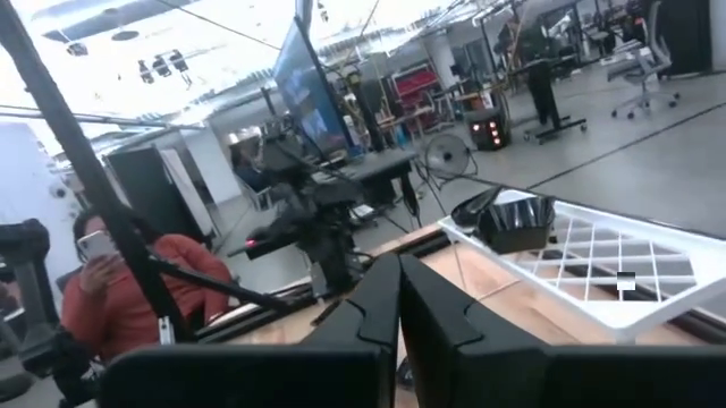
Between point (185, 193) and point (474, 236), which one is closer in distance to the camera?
point (474, 236)

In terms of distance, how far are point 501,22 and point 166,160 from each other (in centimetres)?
426.4

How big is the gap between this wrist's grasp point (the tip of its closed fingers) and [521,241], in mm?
348

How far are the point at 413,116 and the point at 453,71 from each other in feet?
2.482

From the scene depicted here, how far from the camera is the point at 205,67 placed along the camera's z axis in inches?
156.62

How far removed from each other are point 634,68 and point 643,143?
179.1 centimetres

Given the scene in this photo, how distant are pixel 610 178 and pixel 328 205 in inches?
122.29

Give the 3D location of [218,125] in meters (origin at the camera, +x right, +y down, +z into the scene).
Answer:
(-1.651, -0.929, 4.175)

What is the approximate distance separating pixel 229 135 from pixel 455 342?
453.3 centimetres

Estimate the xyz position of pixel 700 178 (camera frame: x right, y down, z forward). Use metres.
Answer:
(2.314, -0.196, 2.506)

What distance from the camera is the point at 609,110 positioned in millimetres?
4493

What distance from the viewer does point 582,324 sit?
477mm

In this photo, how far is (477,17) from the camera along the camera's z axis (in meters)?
4.624

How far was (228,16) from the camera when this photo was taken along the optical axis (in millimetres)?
3783

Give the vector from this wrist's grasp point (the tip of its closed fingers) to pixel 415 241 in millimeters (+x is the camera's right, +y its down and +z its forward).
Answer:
(114, 65, 773)

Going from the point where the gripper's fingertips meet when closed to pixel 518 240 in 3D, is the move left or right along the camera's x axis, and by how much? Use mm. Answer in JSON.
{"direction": "right", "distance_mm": 165}

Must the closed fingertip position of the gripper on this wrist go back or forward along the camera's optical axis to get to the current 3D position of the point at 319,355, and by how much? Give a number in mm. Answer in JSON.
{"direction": "back", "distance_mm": 74}

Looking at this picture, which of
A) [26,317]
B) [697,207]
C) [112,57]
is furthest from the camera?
[112,57]

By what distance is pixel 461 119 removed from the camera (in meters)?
4.858

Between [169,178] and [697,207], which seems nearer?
[697,207]

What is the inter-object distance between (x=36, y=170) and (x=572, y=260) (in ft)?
12.886

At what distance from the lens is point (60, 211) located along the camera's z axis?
10.044 ft

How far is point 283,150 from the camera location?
1.913 ft

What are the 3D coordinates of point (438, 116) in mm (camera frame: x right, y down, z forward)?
(981, -1190, 4823)

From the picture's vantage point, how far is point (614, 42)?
463.6 cm

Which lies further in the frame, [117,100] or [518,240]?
[117,100]

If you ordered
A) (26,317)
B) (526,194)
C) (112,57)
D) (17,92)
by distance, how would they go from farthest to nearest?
(112,57) > (17,92) > (26,317) > (526,194)
